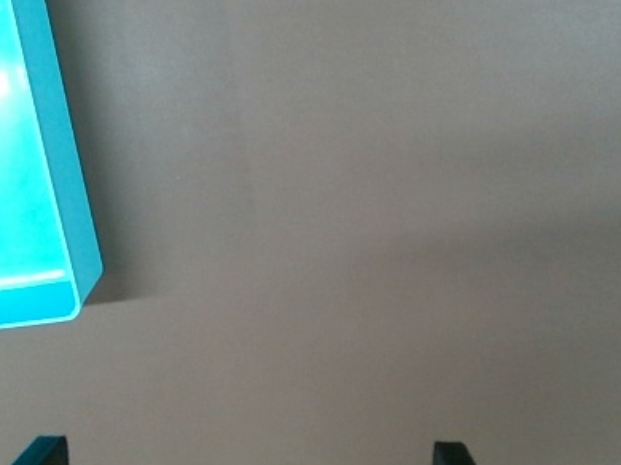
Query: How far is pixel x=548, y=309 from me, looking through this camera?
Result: 638 mm
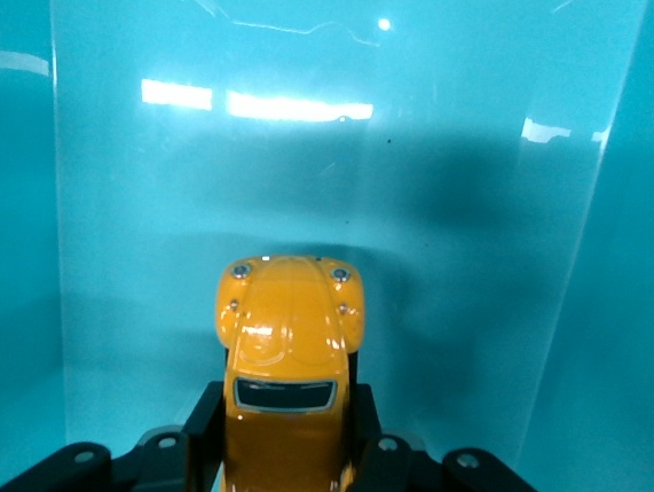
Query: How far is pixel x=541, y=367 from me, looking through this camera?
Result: 199 mm
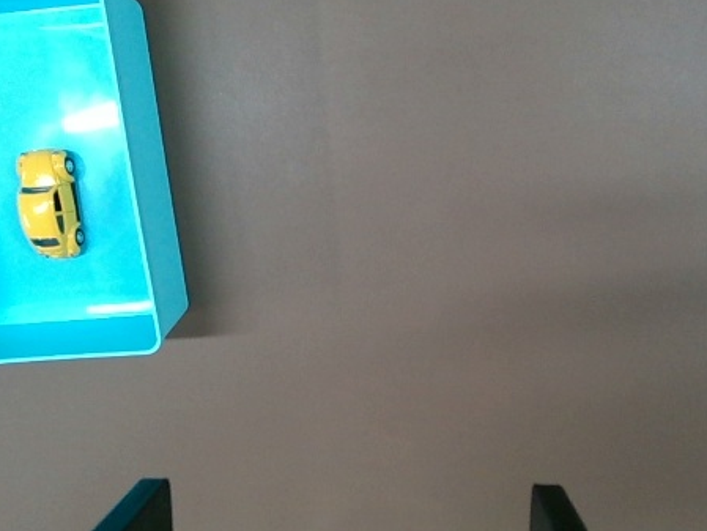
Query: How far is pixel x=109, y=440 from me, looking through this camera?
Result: 677 mm
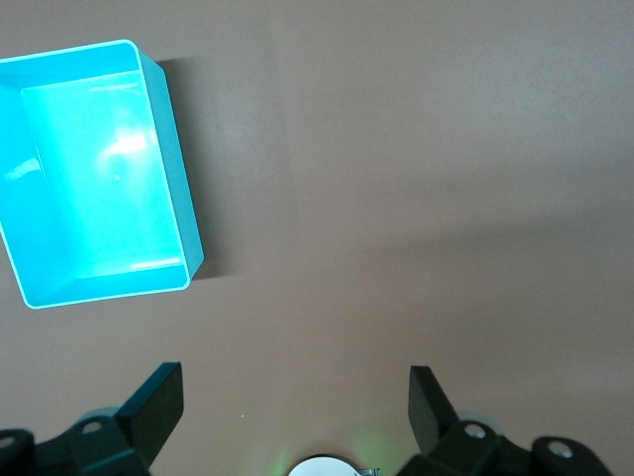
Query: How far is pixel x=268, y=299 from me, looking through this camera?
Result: 641 mm
